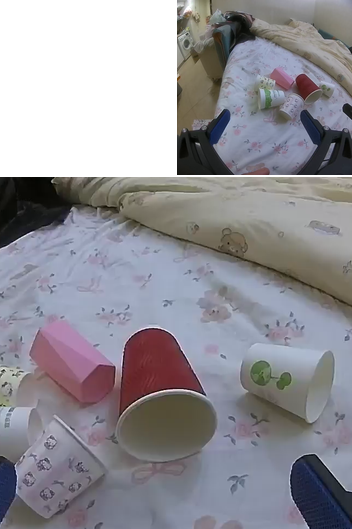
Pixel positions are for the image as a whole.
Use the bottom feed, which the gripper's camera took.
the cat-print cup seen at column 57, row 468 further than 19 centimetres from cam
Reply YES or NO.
YES
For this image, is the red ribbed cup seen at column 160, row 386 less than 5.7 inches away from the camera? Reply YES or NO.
NO
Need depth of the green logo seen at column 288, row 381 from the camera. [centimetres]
About 29 centimetres from the camera.
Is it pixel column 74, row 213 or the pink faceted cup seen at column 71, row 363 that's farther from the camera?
Pixel column 74, row 213 is farther.
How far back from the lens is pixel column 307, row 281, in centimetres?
I'd say 46 centimetres.
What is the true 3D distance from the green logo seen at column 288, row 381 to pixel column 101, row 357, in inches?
Best guess: 8 inches.
